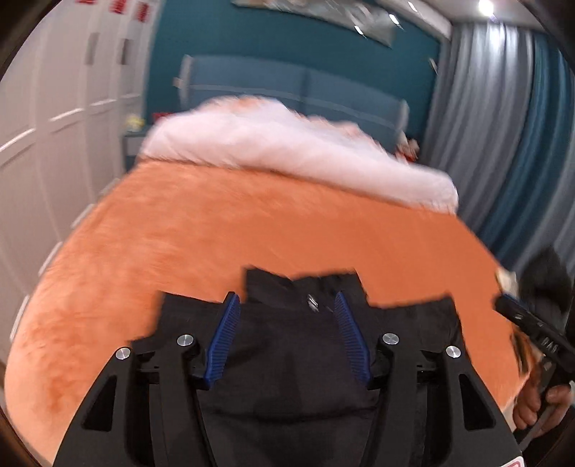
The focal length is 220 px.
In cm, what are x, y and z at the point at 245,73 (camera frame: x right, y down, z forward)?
(-32.9, -128.2, 132.2)

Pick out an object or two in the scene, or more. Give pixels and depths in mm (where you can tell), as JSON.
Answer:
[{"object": "orange bed", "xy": [215, 234], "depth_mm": 547}, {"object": "black garment", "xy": [287, 359]}]

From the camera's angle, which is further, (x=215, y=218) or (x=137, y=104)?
(x=137, y=104)

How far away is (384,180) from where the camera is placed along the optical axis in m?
0.947

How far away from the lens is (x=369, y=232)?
713 mm

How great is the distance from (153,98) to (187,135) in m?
1.191

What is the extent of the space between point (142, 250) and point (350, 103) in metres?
1.796

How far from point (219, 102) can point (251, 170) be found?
2.782 feet

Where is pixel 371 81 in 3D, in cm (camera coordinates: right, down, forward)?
(71.7, -139.3, 147.7)

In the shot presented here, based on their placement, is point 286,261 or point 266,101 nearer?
point 286,261

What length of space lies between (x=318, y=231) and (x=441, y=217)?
34.18 inches

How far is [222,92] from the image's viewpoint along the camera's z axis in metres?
1.366

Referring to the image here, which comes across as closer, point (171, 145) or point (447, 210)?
point (171, 145)

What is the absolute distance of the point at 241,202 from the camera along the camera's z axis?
0.698 metres

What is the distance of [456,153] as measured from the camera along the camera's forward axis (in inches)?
56.49

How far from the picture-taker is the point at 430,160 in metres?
1.751

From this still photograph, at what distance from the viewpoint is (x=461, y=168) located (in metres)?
1.381

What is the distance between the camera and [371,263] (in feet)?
1.916
